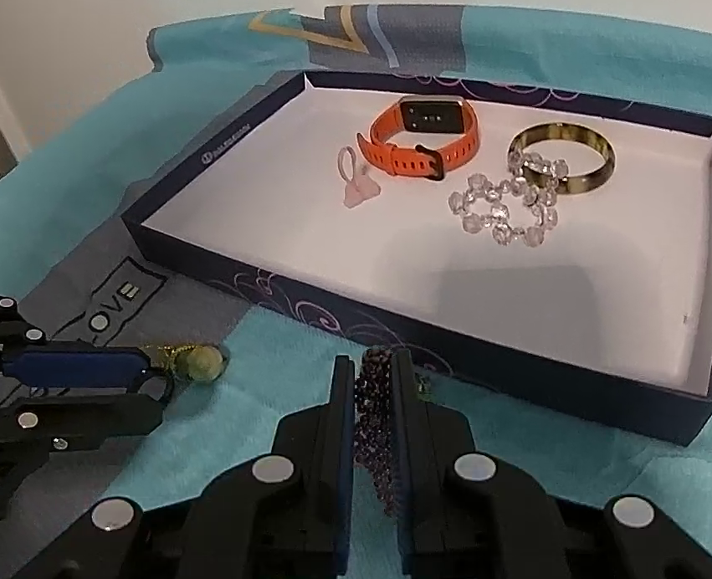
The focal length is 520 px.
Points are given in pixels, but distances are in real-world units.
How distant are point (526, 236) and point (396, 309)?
0.072 metres

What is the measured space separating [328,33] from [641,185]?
0.332 m

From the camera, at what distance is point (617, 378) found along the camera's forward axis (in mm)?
142

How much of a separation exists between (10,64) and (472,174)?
125.4 cm

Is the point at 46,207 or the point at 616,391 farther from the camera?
the point at 46,207

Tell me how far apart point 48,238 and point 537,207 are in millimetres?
338

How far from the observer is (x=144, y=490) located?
0.609 ft

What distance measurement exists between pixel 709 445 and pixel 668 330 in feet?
0.177

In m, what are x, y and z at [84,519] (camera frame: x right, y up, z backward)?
(-0.042, -0.037, -0.066)

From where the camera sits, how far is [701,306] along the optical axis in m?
0.183

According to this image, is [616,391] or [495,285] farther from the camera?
[495,285]

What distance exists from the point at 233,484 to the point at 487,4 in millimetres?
407

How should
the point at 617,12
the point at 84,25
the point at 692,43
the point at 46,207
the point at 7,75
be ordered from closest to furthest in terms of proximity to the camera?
the point at 692,43, the point at 617,12, the point at 46,207, the point at 84,25, the point at 7,75

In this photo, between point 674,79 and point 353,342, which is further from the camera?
point 674,79

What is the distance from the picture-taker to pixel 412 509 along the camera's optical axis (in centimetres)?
7.6

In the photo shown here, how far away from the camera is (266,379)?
0.701ft

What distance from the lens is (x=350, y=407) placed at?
101 mm

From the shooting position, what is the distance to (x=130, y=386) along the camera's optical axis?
18.9 cm

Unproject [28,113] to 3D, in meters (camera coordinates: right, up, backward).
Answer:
(-0.863, 0.440, -1.087)

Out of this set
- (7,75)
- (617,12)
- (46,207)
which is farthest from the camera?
(7,75)

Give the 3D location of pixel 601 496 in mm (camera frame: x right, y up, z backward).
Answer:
(80, -71, -147)

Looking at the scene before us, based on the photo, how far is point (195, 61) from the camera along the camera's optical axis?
1.820 feet

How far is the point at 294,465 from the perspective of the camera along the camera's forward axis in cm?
8.3
